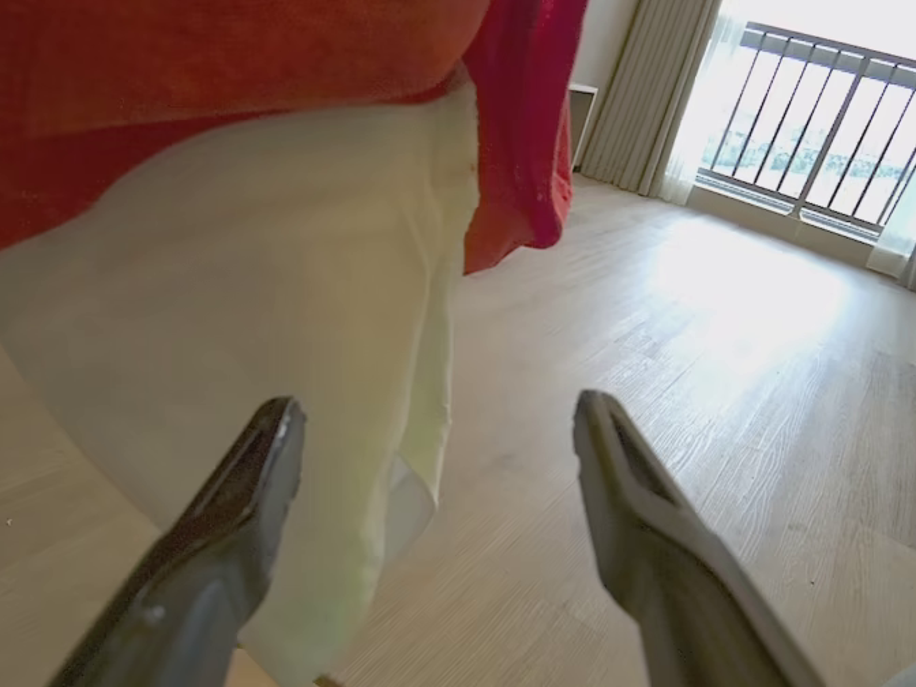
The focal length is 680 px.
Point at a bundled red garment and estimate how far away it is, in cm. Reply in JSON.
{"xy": [199, 0], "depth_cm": 12.0}
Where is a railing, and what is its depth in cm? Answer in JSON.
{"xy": [818, 146], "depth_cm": 339.3}
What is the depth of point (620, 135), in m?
3.64
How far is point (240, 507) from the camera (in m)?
0.09
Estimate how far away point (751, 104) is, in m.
3.49
